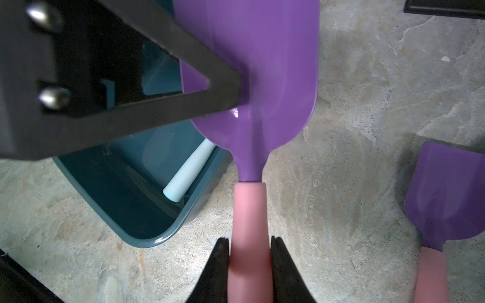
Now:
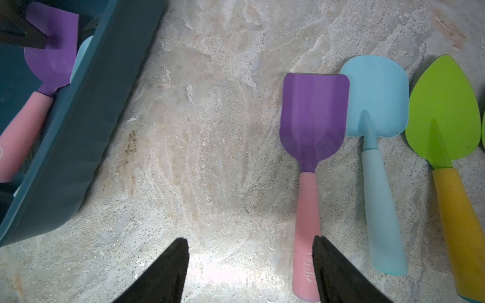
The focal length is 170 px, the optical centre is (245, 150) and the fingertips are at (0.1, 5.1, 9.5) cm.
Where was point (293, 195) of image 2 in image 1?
[408, 266]
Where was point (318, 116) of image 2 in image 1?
[453, 191]
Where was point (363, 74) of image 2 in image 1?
out of view
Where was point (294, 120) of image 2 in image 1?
[422, 188]
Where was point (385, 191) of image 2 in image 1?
out of view
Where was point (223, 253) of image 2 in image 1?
[322, 300]
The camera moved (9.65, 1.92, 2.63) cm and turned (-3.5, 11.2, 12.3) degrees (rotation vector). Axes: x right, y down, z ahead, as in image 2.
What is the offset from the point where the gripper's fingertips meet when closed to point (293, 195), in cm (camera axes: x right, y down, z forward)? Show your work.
Same point in image 1: (408, 266)
Lens distortion: small
Without the rotation = (408, 266) rotated by (3.5, -11.2, -12.3) degrees = (366, 209)
Parallax in x = 366 - 293 = 73 px
Pixels from centre = 366 - 245 = 121 px
Depth = (focal length * move right - pixels from centre * move ahead) / parallax = (170 * 9.65 - 121 * 2.63) / 73 = (1640.5 - 318.23) / 73 = 1322.27 / 73 = 18.1 cm
Right of the camera ~ 5.1 cm
Down from the camera ~ 4.5 cm
Offset = (right, down, depth) - fingertips = (5.1, 4.5, 18.1) - (0.1, 5.1, 9.5) = (5.0, -0.6, 8.6) cm
Is that point where the fingertips would close? no
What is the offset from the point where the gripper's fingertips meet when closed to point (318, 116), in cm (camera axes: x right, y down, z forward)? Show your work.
Same point in image 1: (453, 191)
Lens distortion: small
Without the rotation = (453, 191) rotated by (3.5, -11.2, -12.3) degrees = (387, 140)
Parallax in x = 387 - 318 = 69 px
Pixels from centre = 387 - 245 = 142 px
Depth = (focal length * move right - pixels from centre * move ahead) / parallax = (170 * 9.65 - 142 * 2.63) / 69 = (1640.5 - 373.46) / 69 = 1267.04 / 69 = 18.4 cm
Right of the camera ~ 7.9 cm
Down from the camera ~ -3.5 cm
Offset = (right, down, depth) - fingertips = (7.9, -3.5, 18.4) - (0.1, 5.1, 9.5) = (7.8, -8.6, 8.9) cm
Is that point where the fingertips would close? no
